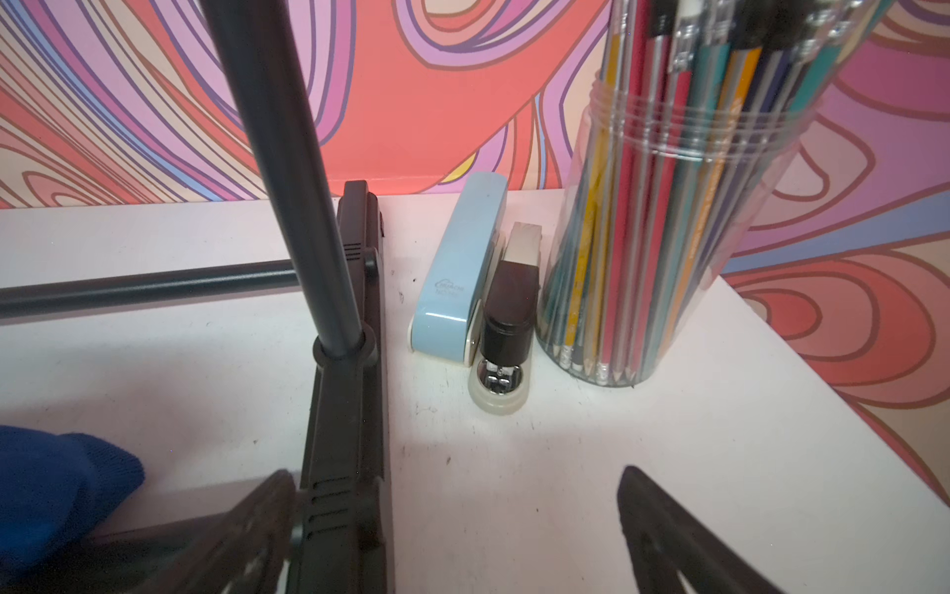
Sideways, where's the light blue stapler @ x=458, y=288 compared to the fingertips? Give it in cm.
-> 0.2 centimeters left
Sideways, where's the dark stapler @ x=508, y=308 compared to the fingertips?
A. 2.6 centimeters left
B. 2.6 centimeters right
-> B. 2.6 centimeters right
